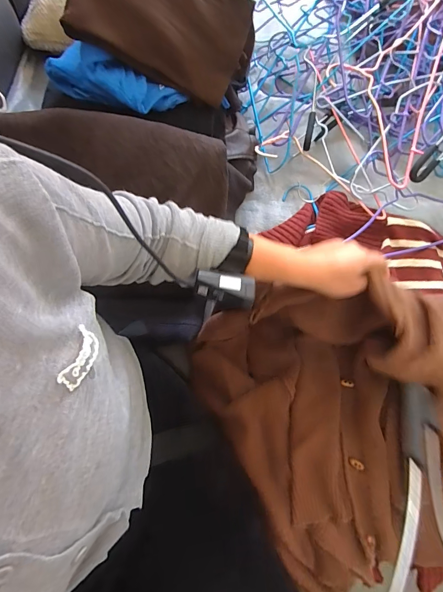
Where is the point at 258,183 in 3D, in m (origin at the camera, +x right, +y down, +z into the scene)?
(0.075, -0.232, 0.680)

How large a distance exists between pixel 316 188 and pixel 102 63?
439 millimetres

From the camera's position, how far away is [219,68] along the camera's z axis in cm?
53.1

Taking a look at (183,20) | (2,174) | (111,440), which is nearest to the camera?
(2,174)

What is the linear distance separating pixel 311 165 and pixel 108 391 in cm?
60.5

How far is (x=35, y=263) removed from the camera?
0.230 meters

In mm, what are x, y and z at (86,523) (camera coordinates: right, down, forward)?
(-95, 157, 272)

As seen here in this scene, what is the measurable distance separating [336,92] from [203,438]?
0.712 meters

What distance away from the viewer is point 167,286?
22.93 inches

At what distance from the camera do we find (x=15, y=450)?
218 mm

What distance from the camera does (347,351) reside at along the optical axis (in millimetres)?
588

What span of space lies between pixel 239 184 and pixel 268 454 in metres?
0.443

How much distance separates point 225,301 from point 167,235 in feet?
0.620

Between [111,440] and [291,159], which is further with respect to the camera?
[291,159]

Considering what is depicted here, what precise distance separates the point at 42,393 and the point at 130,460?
20.4 cm

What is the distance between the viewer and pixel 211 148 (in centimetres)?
52.5

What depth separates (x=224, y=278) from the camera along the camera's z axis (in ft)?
1.293

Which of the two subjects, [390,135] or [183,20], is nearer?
[183,20]

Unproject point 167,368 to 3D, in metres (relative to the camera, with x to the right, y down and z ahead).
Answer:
(-0.084, 0.107, 0.568)

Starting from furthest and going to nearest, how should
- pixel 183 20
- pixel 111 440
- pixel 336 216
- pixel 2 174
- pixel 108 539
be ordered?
pixel 336 216, pixel 183 20, pixel 108 539, pixel 111 440, pixel 2 174

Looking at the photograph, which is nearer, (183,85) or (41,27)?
(183,85)

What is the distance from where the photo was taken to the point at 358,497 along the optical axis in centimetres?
53.4

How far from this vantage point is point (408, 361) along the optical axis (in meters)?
0.431
